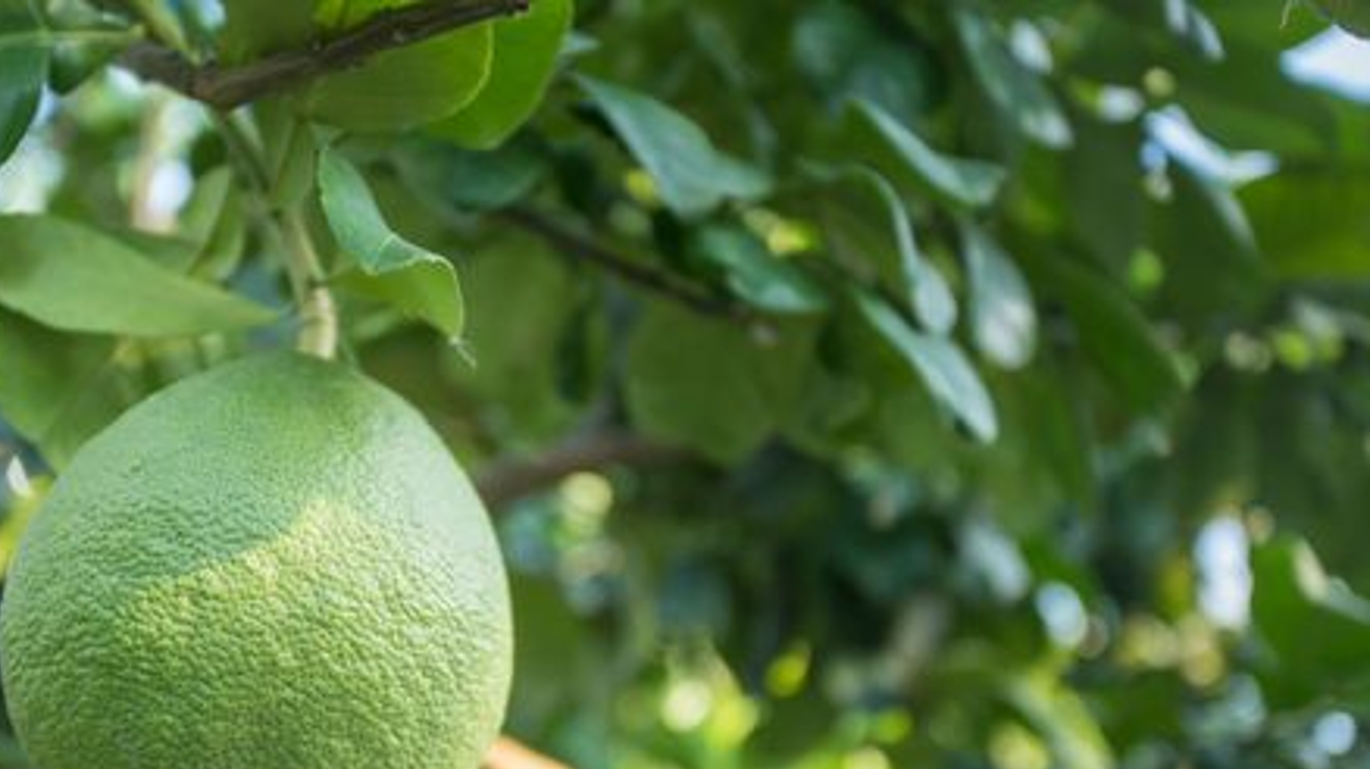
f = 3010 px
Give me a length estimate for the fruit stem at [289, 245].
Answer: 7.7 cm
